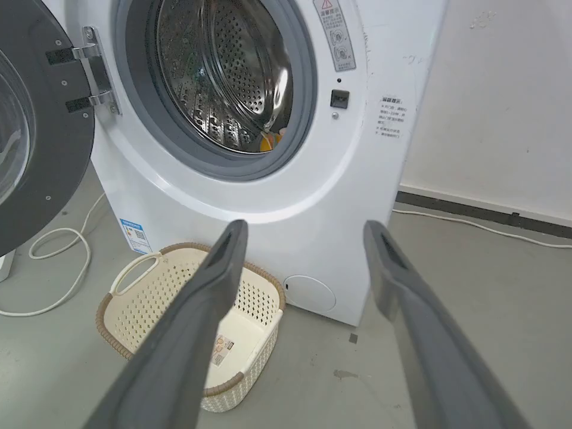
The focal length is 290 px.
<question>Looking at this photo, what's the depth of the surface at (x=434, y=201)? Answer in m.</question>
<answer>0.941</answer>
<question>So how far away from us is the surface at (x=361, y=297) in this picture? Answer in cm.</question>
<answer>54.5</answer>
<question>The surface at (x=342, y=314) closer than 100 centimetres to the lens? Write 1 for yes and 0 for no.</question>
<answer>1</answer>
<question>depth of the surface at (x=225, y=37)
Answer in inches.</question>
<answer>29.2</answer>
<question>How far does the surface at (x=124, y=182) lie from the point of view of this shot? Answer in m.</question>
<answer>0.622</answer>
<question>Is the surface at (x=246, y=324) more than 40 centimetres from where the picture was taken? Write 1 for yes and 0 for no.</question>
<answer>1</answer>
